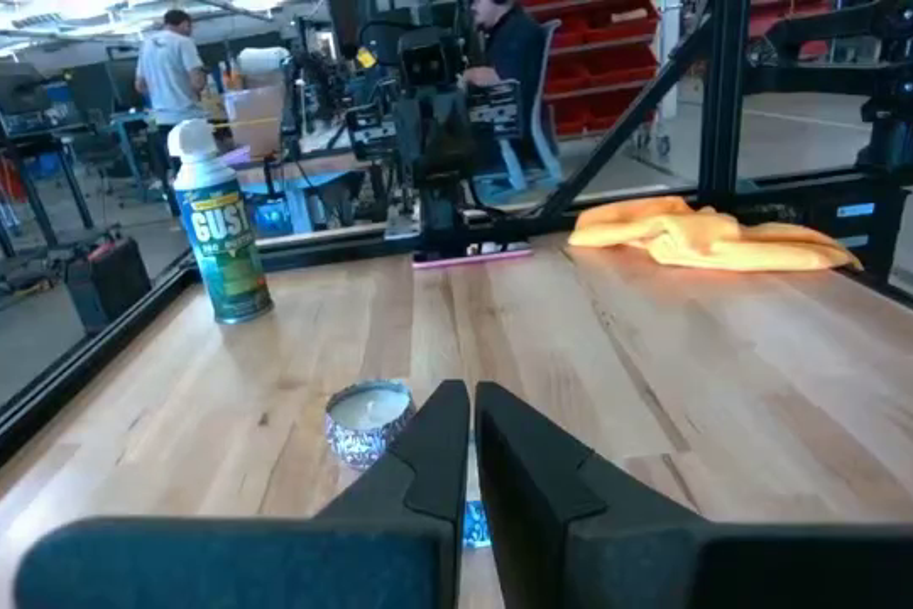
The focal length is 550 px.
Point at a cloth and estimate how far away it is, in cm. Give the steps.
Location: (688, 237)
Edges: (584, 213), (839, 265)
Size in pixels = √((839 - 584)² + (265 - 213)²) = 260 px
Physical size ≈ 27.2 cm
Distance from the camera = focal length · physical size / size in pixels = 550 · 27.2 / 260 = 57.5 cm
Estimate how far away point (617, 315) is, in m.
0.505
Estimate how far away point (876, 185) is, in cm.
70.0
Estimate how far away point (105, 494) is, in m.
0.374
